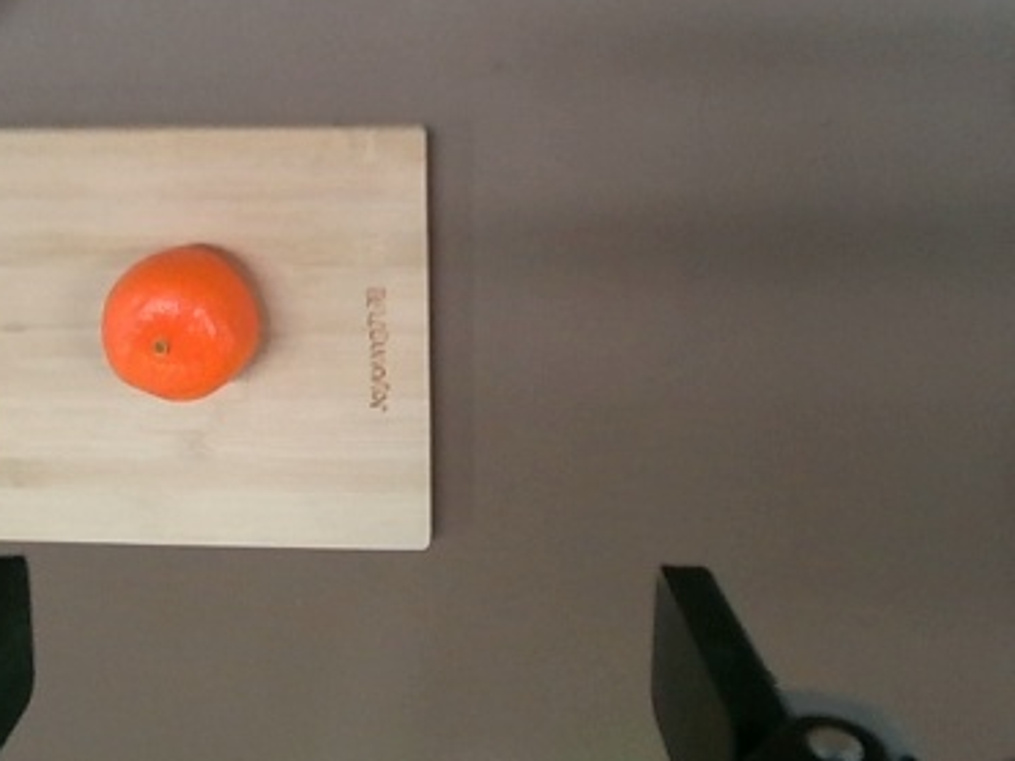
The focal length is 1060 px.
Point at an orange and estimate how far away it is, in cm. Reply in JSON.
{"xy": [179, 327], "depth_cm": 50.5}
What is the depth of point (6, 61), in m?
0.543
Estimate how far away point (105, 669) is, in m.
0.639
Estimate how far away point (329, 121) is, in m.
0.543
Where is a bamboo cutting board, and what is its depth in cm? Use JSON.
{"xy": [307, 455], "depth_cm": 58.3}
